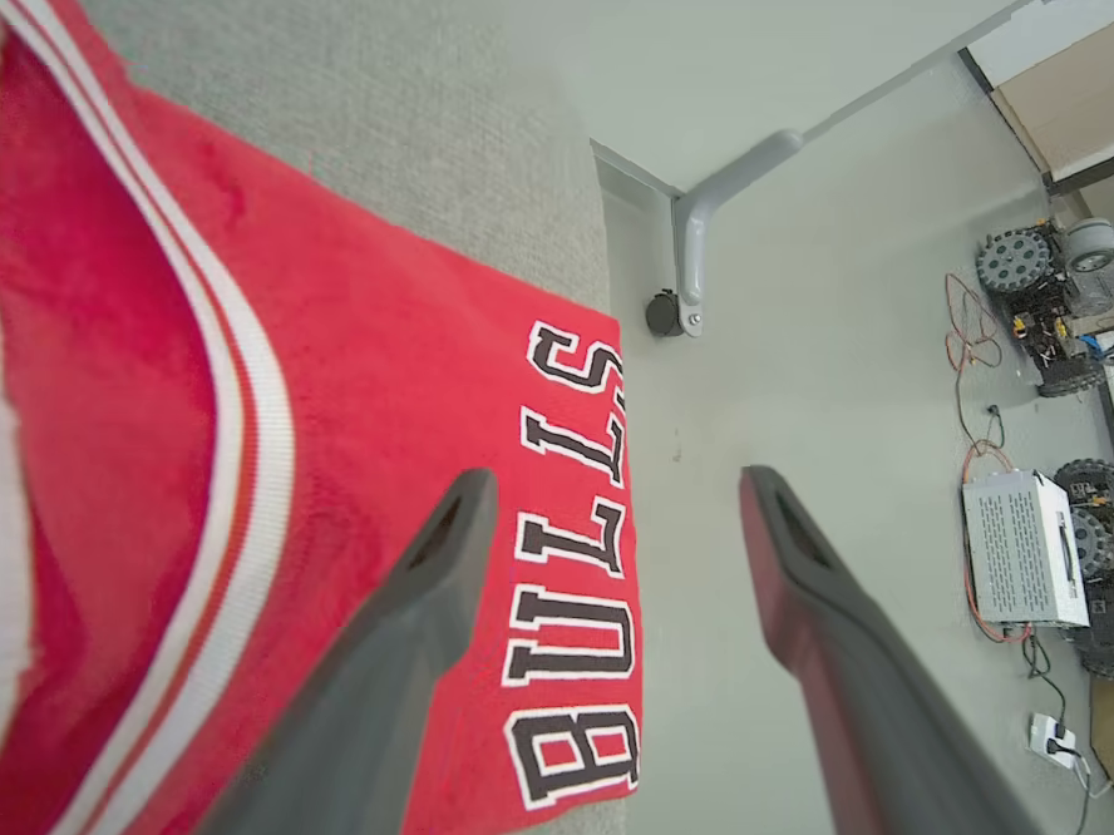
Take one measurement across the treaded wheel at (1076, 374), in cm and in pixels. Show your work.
Physical size: about 22.2 cm
Opposite edges: (1043, 380), (1104, 370)
Apparent size = sqrt((1104 - 1043)^2 + (380 - 370)^2) = 62 px
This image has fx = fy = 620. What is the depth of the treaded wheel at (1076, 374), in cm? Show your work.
Distance = focal length * physical size / apparent size = 620 * 22.2 / 62 = 222.0 cm
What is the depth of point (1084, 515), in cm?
163.3
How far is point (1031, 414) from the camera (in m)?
2.105
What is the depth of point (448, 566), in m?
0.085
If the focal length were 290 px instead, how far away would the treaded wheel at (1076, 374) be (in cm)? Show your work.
Distance = focal length * physical size / apparent size = 290 * 22.2 / 62 = 103.8 cm
